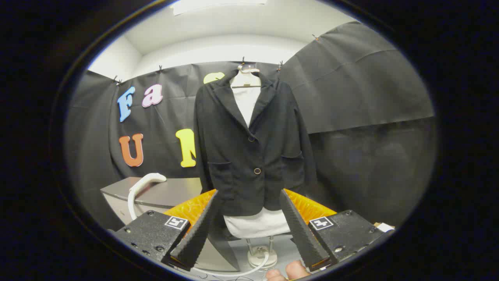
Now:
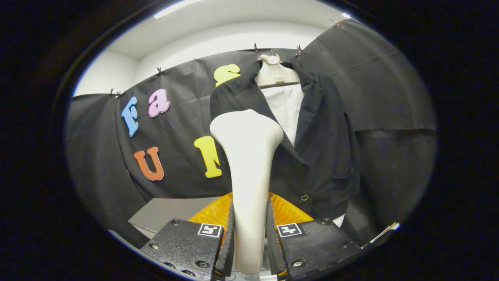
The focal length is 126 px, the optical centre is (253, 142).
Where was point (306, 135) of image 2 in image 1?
[258, 119]
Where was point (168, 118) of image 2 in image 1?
[158, 110]
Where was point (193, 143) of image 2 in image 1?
[175, 133]
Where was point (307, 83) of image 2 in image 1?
[264, 85]
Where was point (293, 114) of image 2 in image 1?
[251, 106]
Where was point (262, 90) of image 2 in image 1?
[232, 89]
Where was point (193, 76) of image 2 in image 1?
[186, 78]
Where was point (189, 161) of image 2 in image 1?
[168, 150]
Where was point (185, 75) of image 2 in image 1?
[180, 76]
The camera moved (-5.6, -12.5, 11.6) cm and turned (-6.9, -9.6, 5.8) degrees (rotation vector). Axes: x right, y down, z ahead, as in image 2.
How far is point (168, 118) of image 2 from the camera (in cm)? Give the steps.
Match in image 1: (158, 110)
Lens distortion: too large to triangulate
Depth ≈ 73.5 cm
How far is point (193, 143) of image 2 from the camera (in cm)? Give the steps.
Match in image 1: (175, 133)
Lens distortion: too large to triangulate
Depth ≈ 78.1 cm
